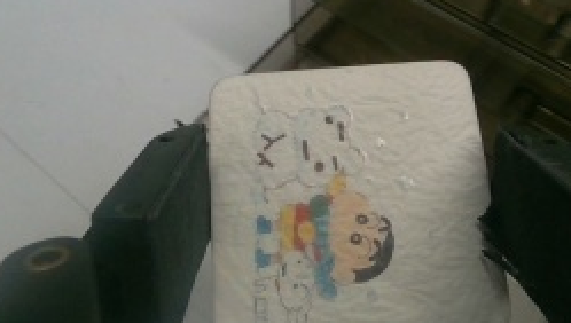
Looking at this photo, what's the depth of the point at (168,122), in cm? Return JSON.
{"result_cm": 23}
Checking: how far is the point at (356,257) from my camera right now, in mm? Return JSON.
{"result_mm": 82}
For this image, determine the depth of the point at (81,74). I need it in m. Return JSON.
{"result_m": 0.24}
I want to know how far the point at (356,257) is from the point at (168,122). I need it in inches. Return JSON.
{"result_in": 6}
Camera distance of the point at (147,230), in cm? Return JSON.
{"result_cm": 7}
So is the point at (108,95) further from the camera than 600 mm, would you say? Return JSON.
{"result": false}
